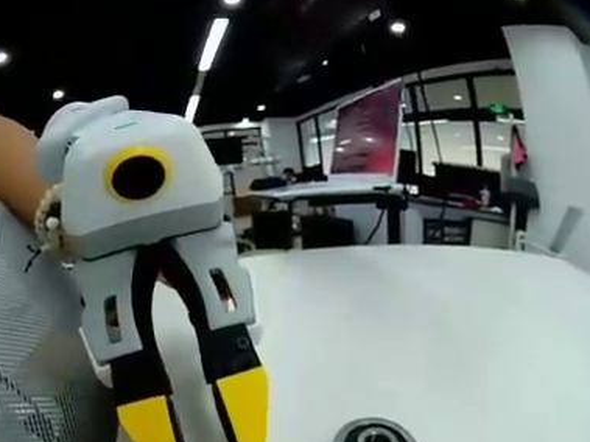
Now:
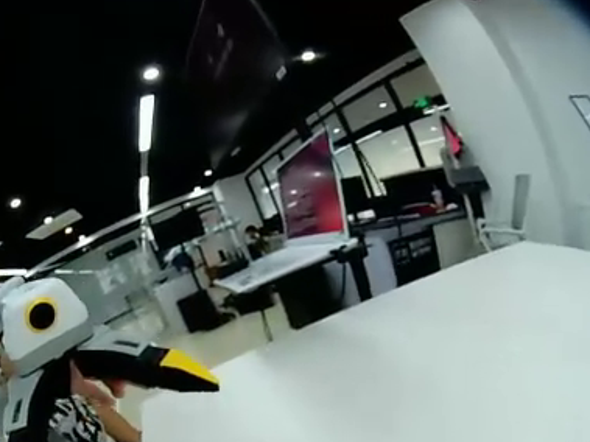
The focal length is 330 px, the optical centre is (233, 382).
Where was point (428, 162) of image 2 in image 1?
[486, 164]
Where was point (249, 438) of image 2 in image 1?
[261, 314]
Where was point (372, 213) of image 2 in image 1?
[416, 189]
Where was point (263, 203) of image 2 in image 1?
[308, 151]
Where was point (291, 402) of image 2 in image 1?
[310, 295]
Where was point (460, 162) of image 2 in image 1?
[518, 172]
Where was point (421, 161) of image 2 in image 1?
[479, 159]
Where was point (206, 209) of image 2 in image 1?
[249, 142]
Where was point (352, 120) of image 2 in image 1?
[421, 100]
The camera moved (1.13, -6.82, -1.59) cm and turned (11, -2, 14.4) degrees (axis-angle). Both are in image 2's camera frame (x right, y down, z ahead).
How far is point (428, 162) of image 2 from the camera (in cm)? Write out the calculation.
Same point in image 1: (486, 164)
Lens distortion: too large to triangulate
Depth by eye ≈ 212.0 cm
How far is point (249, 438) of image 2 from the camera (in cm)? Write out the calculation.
Same point in image 1: (261, 314)
Lens distortion: small
With the camera's turn undone = (261, 314) rotated by (-11, 2, -14.4) degrees = (262, 371)
Parallax in y = 371 - 438 = -67 px
Pixels from centre = 371 - 382 = -11 px
Depth = (focal length * move down - pixels from centre * move ahead) / parallax = (330 * (-6.82) - (-11) * (-1.59)) / (-67) = (-2250.6 - 17.49) / (-67) = -2268.09 / (-67) = 33.9 cm
